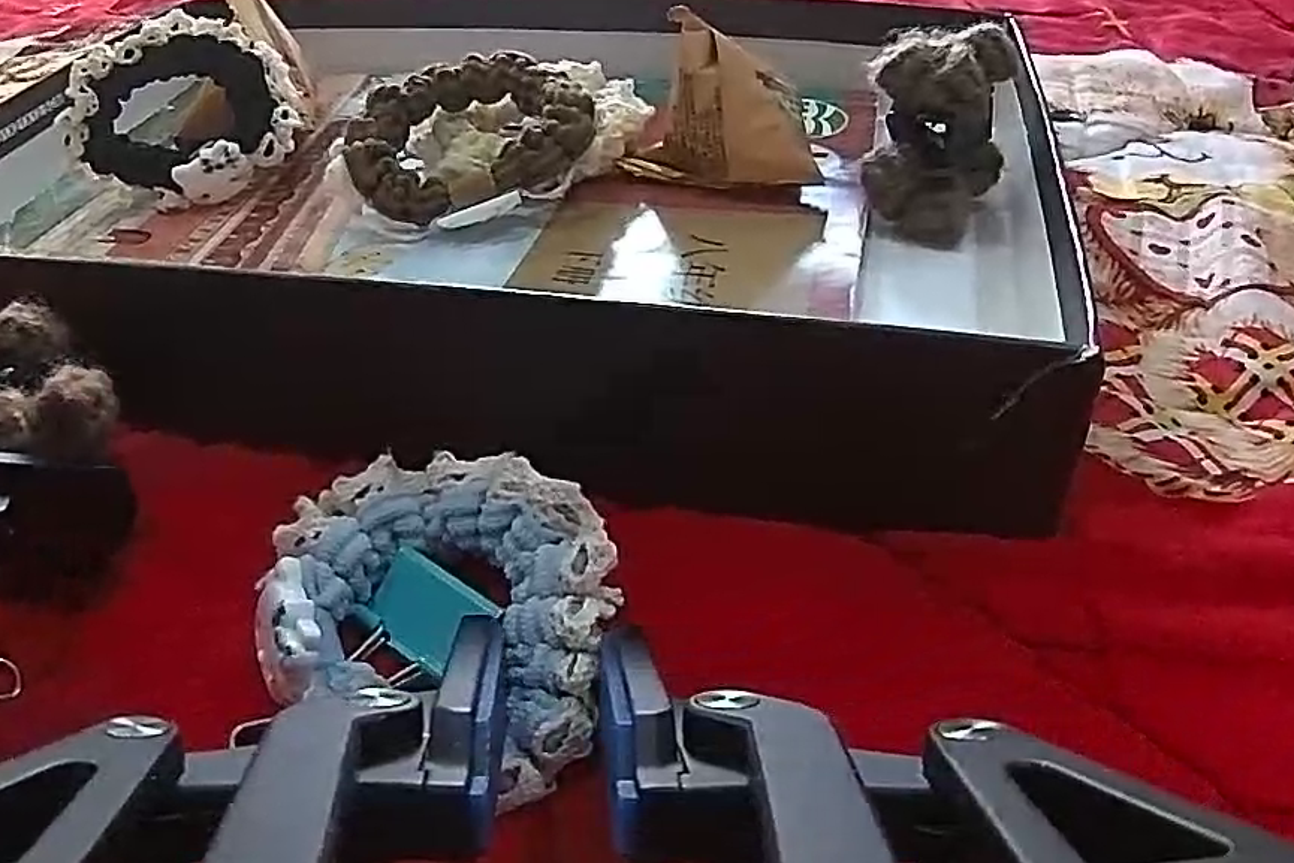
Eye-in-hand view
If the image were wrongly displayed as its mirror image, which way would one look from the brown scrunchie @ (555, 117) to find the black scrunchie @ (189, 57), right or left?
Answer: Right.
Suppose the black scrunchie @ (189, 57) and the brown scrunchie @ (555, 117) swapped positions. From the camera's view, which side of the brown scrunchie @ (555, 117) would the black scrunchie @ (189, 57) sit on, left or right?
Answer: Right.
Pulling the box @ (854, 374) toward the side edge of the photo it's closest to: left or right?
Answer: Right.
